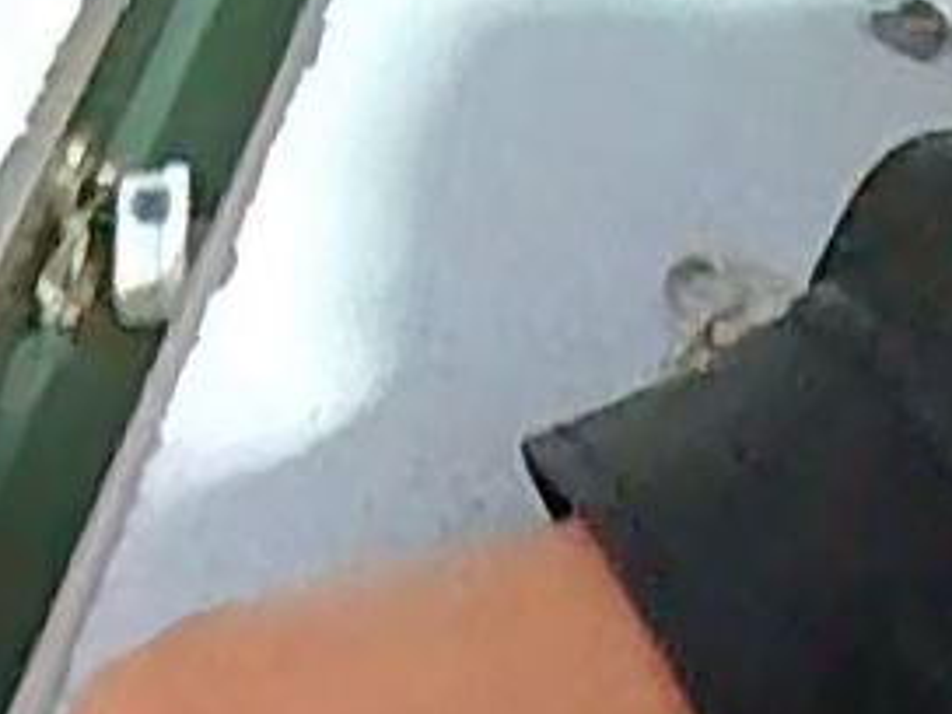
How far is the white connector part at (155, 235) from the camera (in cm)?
40.4
